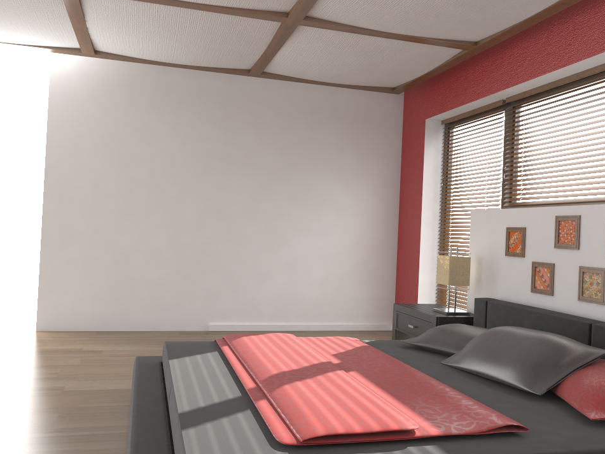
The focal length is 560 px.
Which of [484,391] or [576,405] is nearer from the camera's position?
[576,405]

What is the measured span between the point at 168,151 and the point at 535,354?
148 inches

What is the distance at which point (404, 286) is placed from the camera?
5.64 meters

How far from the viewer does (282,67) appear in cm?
482

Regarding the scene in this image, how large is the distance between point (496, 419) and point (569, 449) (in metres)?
0.23

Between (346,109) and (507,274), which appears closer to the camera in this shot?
(507,274)

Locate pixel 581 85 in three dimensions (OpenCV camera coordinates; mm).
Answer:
(1858, -946, 3757)

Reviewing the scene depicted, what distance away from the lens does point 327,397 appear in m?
2.09

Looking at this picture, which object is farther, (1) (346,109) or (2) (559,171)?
(1) (346,109)

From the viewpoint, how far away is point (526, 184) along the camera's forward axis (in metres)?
4.19

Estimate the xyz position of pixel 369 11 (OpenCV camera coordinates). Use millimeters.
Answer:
(410, -1325, 3459)

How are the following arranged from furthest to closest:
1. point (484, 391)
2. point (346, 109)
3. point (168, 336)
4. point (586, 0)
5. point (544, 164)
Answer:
1. point (346, 109)
2. point (168, 336)
3. point (544, 164)
4. point (586, 0)
5. point (484, 391)

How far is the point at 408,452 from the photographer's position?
5.67 feet

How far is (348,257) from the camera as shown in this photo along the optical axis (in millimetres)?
5706

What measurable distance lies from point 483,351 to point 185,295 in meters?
3.20

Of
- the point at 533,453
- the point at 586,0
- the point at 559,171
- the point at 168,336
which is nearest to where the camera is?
the point at 533,453

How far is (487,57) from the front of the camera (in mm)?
4435

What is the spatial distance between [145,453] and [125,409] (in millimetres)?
1108

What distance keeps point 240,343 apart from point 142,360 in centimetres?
65

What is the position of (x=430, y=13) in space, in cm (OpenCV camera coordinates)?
(77, -129, 339)

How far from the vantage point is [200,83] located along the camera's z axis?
17.4 feet

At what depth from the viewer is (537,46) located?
3.87 metres

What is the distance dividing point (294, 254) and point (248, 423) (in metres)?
3.65
